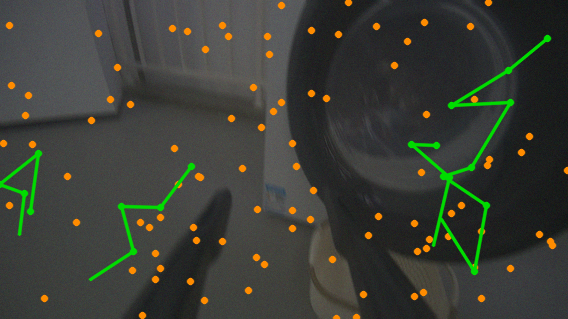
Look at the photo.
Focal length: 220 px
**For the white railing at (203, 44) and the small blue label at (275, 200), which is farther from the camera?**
The white railing.

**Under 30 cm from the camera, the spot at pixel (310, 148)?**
No.

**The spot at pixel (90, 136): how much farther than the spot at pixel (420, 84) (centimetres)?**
69.2 cm.

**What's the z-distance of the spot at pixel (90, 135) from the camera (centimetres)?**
116.2 cm.

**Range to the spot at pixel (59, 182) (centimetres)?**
81.5 cm.

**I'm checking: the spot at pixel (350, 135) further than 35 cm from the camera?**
Yes.

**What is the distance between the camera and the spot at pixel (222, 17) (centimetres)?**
127.2 cm.

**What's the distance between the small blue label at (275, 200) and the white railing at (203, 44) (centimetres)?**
126.0 cm.

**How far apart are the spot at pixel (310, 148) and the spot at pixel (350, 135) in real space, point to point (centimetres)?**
11.5 cm.

